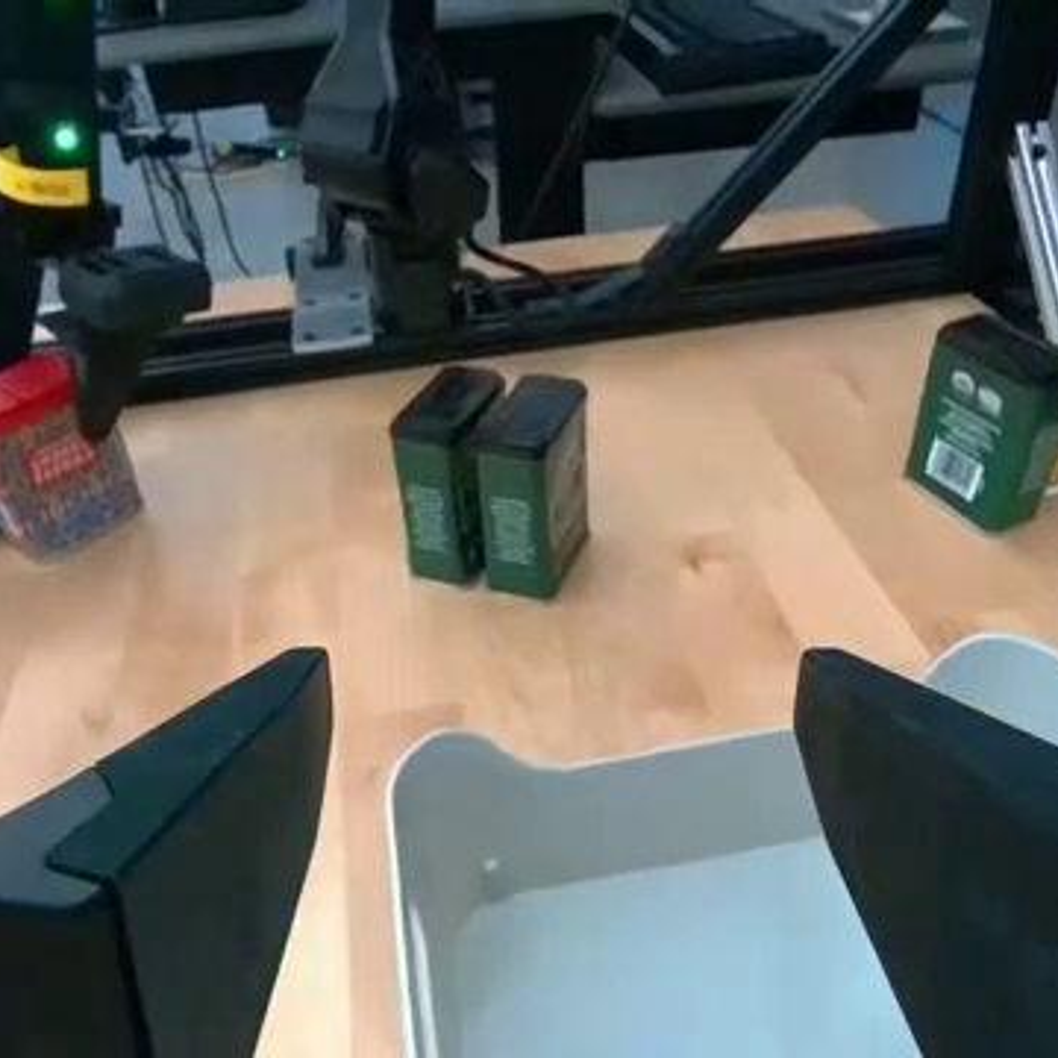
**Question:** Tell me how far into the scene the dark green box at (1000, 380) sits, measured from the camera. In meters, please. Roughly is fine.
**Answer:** Approximately 0.40 meters.

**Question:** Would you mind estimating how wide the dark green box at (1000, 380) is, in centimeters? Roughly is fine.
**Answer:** Approximately 6 centimeters.

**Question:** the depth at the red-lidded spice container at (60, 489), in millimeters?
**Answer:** Approximately 459 millimeters.

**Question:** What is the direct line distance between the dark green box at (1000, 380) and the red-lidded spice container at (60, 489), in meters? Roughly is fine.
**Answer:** Approximately 0.43 meters.

